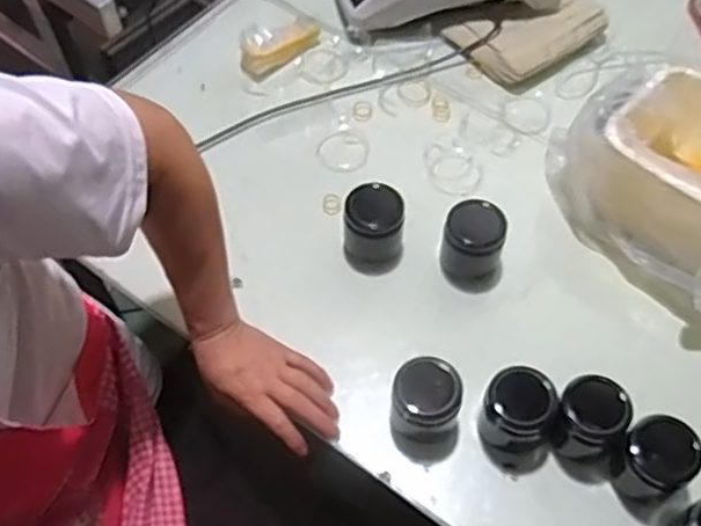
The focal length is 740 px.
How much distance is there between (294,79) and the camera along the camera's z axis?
1.02m

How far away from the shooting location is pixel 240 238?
857 mm

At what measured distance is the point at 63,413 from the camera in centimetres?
66.8

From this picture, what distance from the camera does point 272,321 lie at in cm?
81.4

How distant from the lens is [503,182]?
0.91m

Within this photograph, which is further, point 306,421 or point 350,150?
point 350,150

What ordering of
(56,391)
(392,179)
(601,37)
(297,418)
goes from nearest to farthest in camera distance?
1. (56,391)
2. (297,418)
3. (392,179)
4. (601,37)

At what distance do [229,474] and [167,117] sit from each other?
16.30 inches

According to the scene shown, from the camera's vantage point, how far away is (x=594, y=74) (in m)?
1.00

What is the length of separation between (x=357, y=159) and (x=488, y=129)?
0.583 feet

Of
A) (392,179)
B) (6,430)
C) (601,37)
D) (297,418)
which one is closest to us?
(6,430)

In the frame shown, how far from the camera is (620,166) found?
786 millimetres

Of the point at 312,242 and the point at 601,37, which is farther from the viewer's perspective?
the point at 601,37

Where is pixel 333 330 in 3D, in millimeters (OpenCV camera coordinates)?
(-19, 76, 815)

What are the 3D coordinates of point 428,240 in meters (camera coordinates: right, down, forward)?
(0.092, -0.026, 0.866)

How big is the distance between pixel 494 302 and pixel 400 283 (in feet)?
0.35

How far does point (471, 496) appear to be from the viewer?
69.7 cm

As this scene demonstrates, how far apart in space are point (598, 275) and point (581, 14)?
420 millimetres

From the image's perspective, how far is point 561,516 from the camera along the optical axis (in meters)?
0.69

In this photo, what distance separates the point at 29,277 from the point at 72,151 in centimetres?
16.3

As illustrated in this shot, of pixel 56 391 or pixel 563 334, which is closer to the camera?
pixel 56 391

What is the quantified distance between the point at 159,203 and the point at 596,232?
498mm

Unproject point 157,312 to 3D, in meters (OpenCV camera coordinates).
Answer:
(-0.219, 0.057, 0.838)
